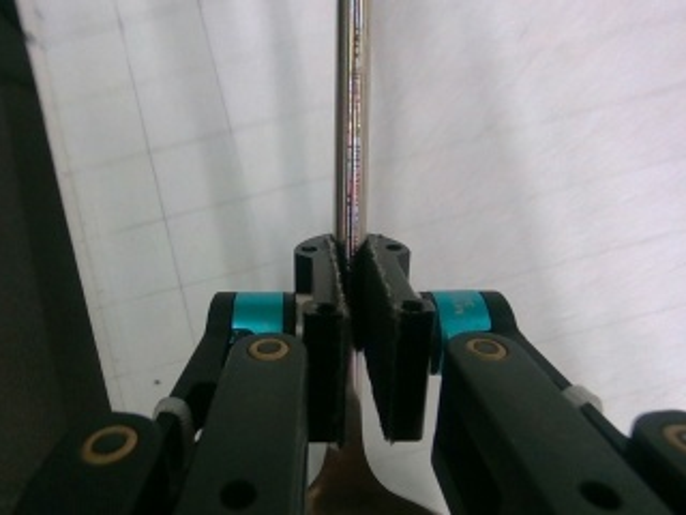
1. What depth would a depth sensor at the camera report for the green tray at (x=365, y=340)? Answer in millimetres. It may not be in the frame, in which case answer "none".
none
